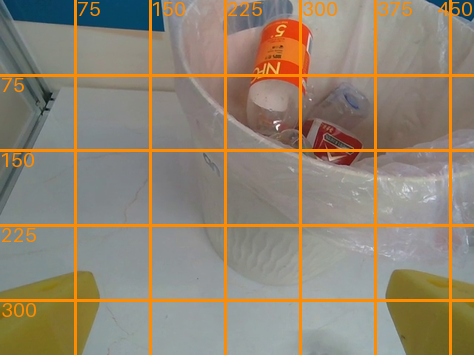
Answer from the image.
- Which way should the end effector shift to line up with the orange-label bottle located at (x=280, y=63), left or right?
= right
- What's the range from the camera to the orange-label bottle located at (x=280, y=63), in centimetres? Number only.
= 28.3
